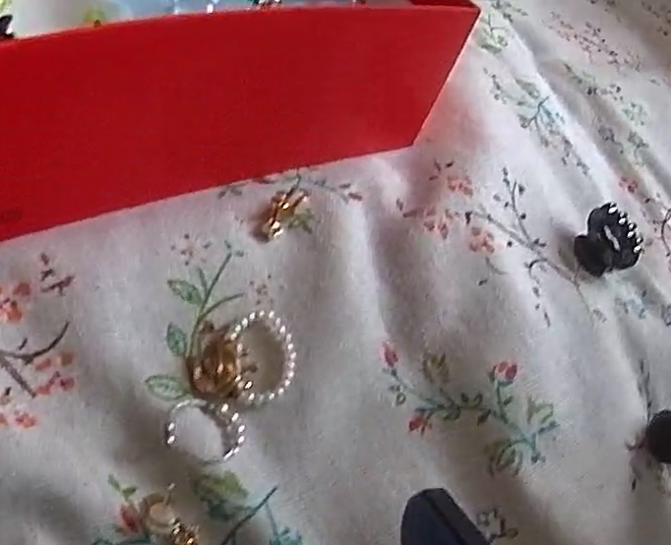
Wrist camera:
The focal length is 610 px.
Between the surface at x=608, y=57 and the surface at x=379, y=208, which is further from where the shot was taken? the surface at x=608, y=57
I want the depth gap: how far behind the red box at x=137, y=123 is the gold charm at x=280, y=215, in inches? 1.4in
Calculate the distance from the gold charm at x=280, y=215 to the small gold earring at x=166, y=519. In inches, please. 3.4in
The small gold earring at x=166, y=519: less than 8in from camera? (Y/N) Y
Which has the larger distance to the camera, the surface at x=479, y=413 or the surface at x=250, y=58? the surface at x=479, y=413
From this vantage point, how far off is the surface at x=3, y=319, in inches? 4.7in
